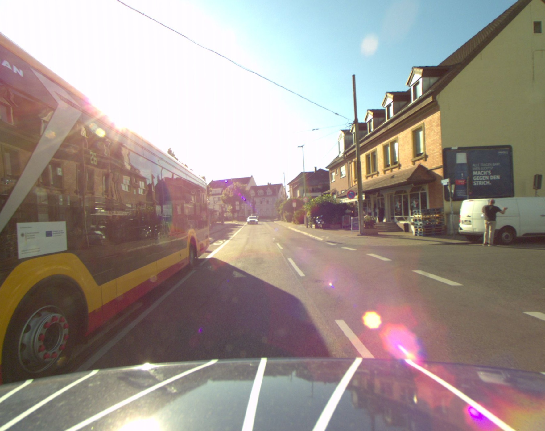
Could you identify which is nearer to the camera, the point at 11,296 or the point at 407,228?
the point at 11,296

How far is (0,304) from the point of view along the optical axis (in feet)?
7.05

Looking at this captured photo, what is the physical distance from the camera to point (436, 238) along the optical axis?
14.9 m

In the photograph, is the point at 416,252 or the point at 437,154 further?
the point at 437,154

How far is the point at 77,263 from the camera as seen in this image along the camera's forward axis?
10.1 ft

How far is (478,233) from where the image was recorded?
40.0 feet

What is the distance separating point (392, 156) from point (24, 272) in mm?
21865

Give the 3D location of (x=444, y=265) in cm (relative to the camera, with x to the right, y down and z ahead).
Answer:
(510, 148, 848)

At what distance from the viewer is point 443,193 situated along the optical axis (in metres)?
15.3

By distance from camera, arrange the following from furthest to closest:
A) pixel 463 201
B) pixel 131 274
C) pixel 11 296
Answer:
pixel 463 201 > pixel 131 274 > pixel 11 296

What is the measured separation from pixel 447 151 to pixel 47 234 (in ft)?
56.7

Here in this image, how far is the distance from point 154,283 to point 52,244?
2.79 meters

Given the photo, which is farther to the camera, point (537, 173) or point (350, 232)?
point (350, 232)

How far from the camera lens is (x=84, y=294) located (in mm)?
3205

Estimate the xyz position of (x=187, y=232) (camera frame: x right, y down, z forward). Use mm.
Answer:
(-2492, 496, 8158)

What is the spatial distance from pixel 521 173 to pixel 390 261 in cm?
1219

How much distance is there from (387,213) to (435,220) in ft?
20.0

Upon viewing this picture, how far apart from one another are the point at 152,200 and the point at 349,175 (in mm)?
23542

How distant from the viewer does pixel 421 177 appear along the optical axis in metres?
16.1

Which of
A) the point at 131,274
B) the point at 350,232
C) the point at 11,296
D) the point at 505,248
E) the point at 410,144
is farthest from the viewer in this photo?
the point at 350,232

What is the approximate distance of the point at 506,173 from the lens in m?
15.4

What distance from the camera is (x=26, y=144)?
2631 mm

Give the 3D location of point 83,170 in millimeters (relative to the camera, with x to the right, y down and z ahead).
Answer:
(-2312, -543, 3367)
